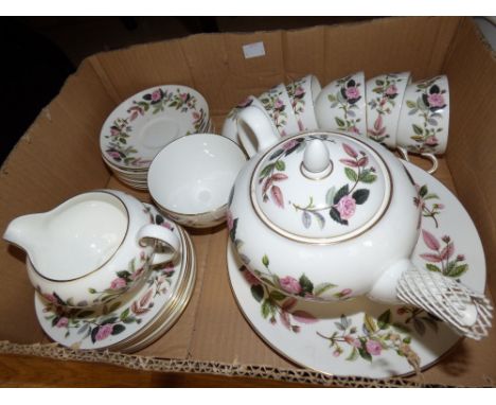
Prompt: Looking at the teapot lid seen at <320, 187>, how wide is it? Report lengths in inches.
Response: 3.6 in

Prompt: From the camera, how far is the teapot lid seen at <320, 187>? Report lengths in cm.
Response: 33.7 cm

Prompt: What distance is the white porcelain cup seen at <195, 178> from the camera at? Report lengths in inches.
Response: 21.4 in

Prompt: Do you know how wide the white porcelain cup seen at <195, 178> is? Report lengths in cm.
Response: 9.9 cm

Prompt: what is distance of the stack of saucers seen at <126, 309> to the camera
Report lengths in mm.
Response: 445 mm

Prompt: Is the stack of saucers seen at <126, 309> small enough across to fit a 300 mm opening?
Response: Yes

